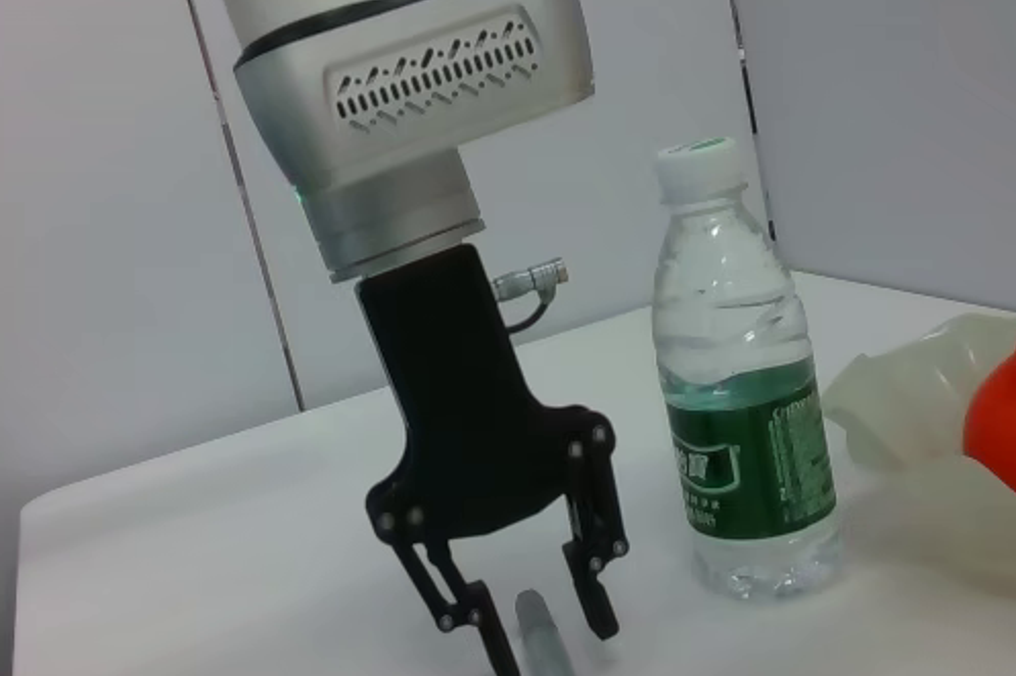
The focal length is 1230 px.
Q: Compute the position of the bottle relative to the camera in cm. Axis convention: x right, y down, z forward.
A: (7.3, 1.7, 46.6)
Q: Give me the signed offset of the green label from the camera along each of the axes x right, y down, z forward, in cm.
A: (8.1, 6.1, 47.2)
